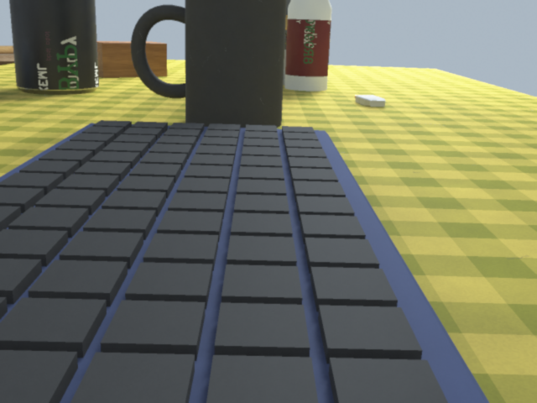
Of the plug at <370, 101> and the mug at <222, 60>, the one with the larger depth is the plug.
Relative to the camera, the keyboard at <186, 284> sits at a depth of 12 cm.
The spot at <326, 400> appears at a camera distance of 9 cm.
